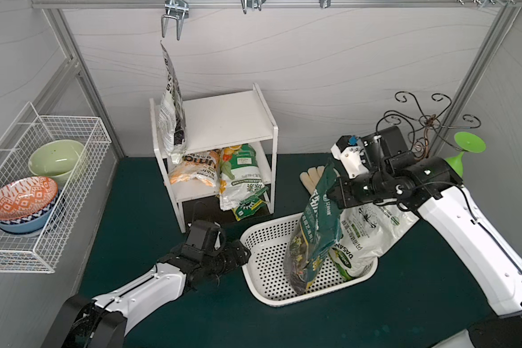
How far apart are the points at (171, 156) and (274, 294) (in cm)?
46.0
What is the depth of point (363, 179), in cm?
62.9
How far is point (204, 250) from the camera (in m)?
0.70
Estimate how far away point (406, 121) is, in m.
0.58
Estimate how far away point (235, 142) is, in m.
0.79
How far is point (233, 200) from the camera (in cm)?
85.8
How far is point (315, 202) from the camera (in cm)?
79.7
